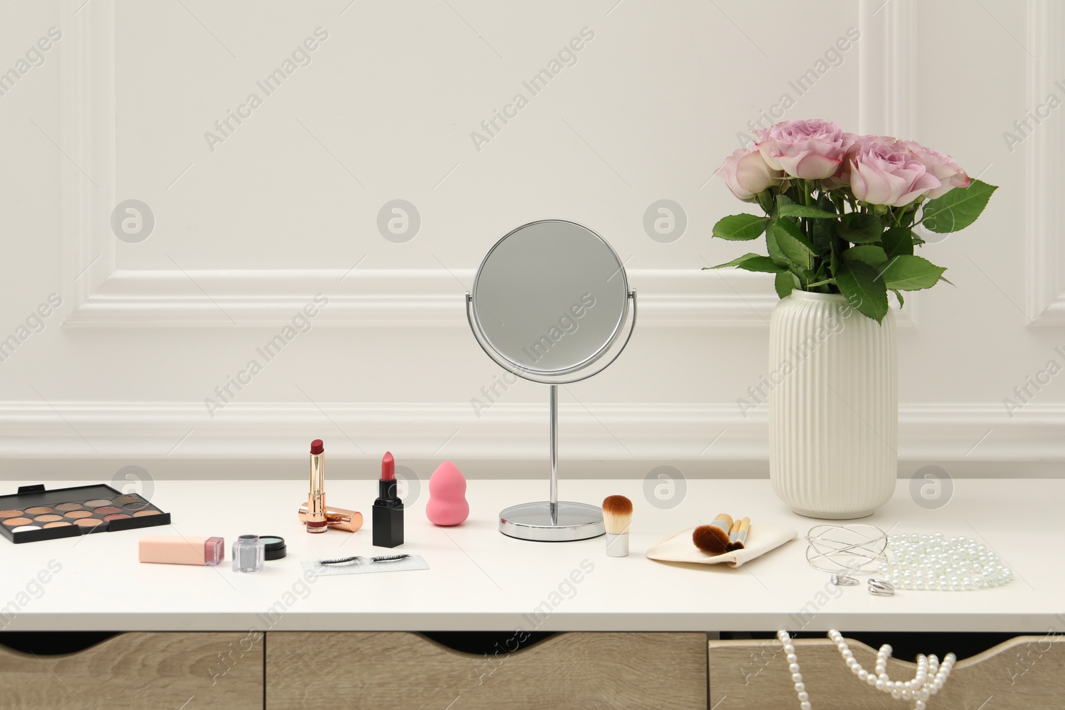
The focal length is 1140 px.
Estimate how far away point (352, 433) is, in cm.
147.3
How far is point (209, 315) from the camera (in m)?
1.461
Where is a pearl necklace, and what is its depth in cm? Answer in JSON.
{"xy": [942, 563], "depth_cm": 103.2}
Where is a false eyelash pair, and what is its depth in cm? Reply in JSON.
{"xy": [365, 560], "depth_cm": 108.1}
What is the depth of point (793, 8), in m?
1.441
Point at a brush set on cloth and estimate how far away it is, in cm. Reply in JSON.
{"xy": [722, 542], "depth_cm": 107.7}
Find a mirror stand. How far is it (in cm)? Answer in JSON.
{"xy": [553, 508], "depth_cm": 120.6}
